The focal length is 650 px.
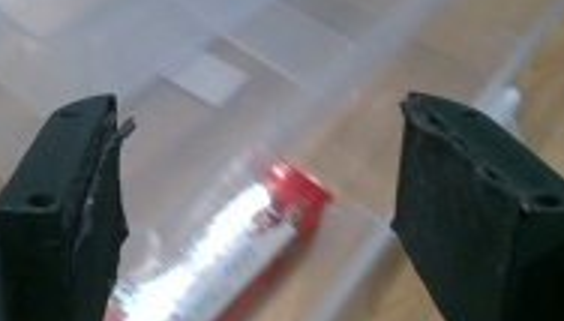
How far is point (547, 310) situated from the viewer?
0.077 m

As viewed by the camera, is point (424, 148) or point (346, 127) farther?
point (346, 127)

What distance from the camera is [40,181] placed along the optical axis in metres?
0.073

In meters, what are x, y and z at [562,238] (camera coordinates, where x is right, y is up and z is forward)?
(0.029, -0.008, 0.074)

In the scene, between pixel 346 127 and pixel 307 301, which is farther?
pixel 346 127

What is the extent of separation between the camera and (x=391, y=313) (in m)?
0.310

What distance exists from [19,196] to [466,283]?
2.14 inches

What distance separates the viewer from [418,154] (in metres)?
0.094

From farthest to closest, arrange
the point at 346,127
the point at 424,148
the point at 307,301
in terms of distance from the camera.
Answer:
the point at 346,127, the point at 307,301, the point at 424,148

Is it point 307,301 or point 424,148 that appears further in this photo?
point 307,301

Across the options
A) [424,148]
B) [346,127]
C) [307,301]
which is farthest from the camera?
[346,127]

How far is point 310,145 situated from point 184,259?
115 mm

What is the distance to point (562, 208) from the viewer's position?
2.88 inches

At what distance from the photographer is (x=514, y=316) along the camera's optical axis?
78mm

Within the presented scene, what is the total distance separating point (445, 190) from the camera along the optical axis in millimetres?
88

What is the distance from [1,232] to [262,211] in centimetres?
23.0

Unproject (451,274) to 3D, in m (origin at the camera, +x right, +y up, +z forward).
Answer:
(0.021, -0.014, 0.088)

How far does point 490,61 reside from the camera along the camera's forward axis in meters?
0.435

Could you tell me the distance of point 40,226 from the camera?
0.068 meters

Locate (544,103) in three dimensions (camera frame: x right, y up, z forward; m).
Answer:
(0.157, 0.036, 0.418)

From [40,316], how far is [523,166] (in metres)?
0.059

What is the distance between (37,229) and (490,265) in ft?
0.167
